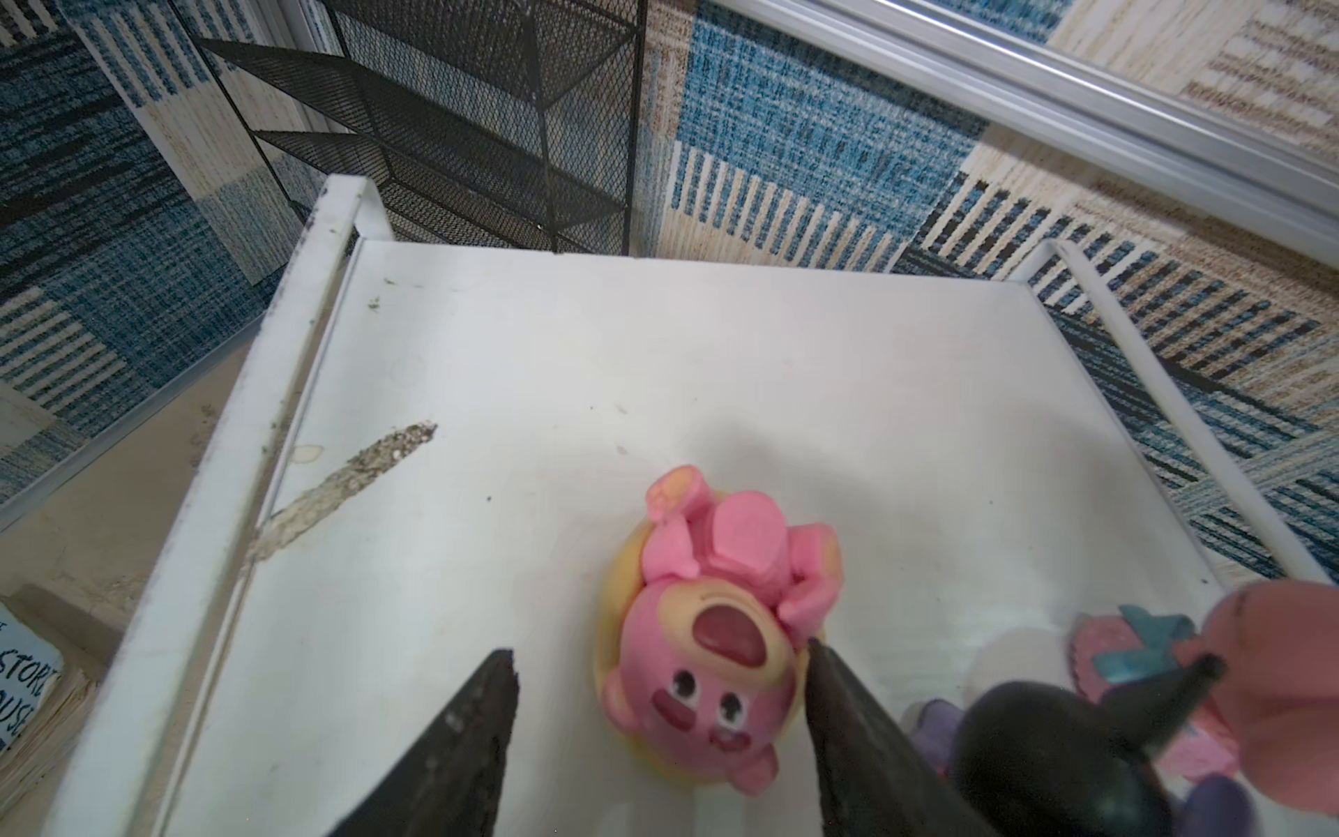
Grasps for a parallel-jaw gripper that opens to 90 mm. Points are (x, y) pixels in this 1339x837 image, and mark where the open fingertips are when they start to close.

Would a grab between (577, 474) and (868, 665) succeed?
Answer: Yes

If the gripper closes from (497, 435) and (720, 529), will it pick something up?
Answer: No

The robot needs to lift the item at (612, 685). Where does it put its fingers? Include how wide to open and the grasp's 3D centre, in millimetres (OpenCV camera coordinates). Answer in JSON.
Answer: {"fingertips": [[561, 573], [820, 695]], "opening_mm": 67, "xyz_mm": [6, 50, 114]}

